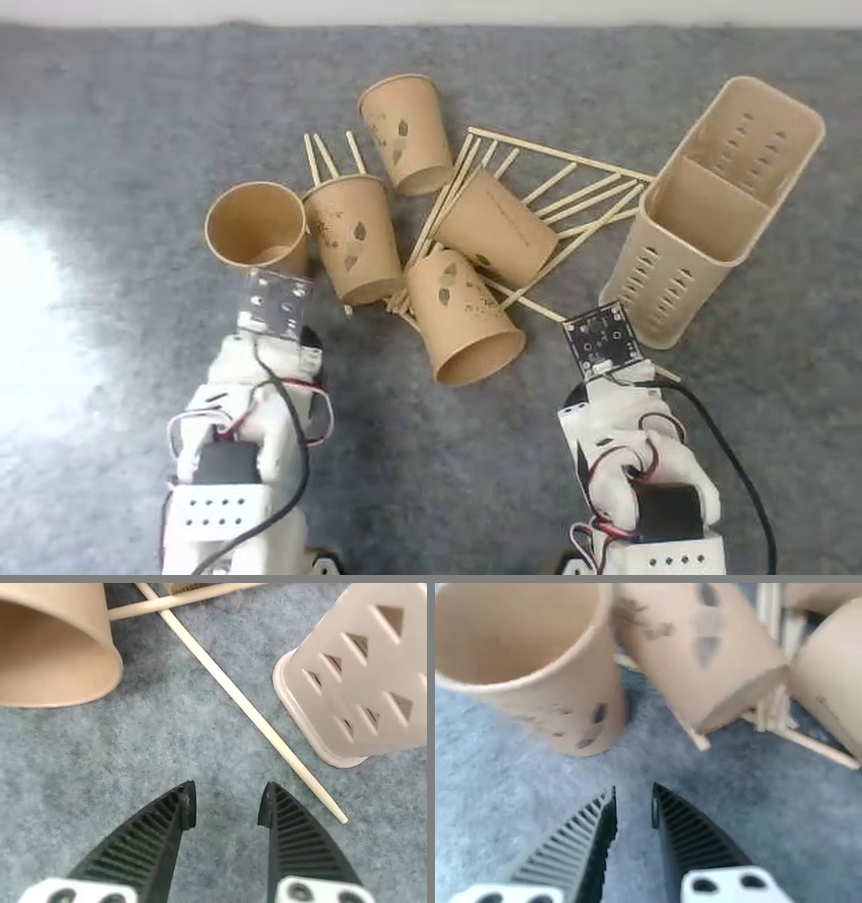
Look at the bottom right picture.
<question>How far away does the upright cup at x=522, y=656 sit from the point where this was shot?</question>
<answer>Approximately 0.150 m.</answer>
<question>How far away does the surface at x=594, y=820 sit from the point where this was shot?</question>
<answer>Approximately 0.104 m.</answer>
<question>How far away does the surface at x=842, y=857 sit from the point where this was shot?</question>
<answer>Approximately 0.134 m.</answer>
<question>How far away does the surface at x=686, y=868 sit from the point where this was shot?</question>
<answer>Approximately 0.083 m.</answer>
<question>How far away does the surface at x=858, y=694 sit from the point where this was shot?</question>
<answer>Approximately 0.115 m.</answer>
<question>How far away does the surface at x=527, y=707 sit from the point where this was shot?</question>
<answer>Approximately 0.105 m.</answer>
